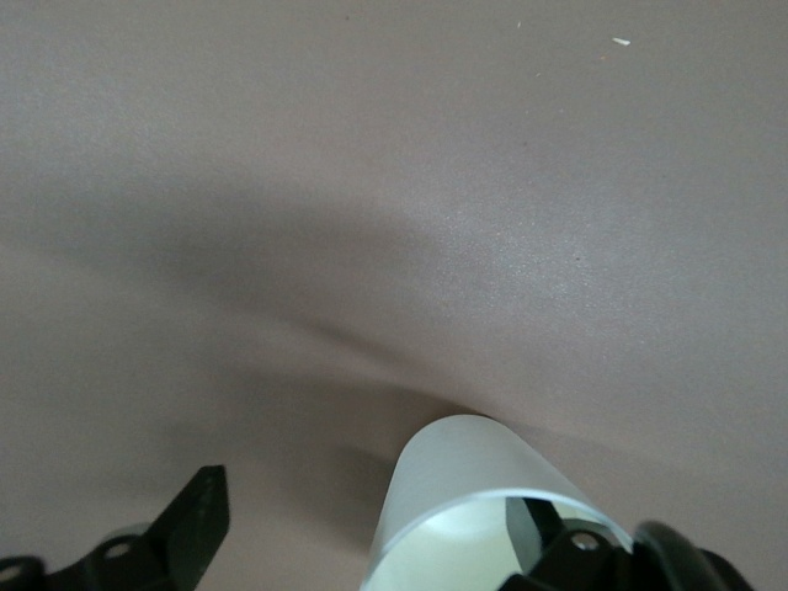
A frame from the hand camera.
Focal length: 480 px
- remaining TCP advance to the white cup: 2.5 cm
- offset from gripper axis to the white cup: right 2.9 cm and down 4.1 cm
